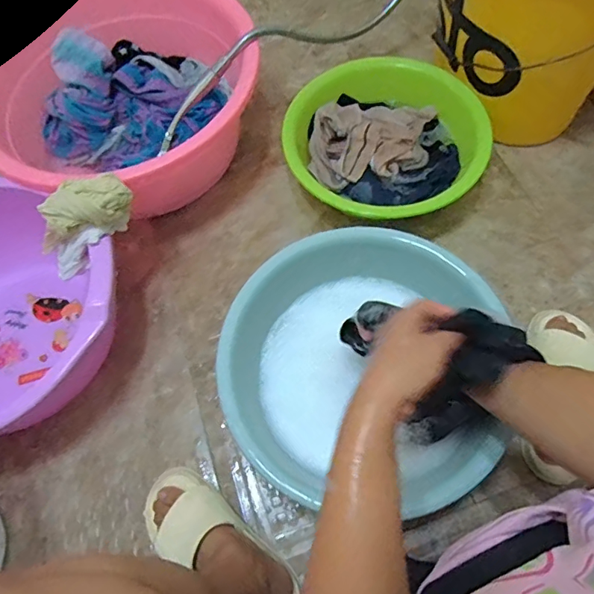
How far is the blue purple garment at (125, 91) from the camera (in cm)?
87.8
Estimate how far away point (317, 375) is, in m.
0.61
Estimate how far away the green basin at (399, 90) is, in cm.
83.4
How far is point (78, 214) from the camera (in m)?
0.62
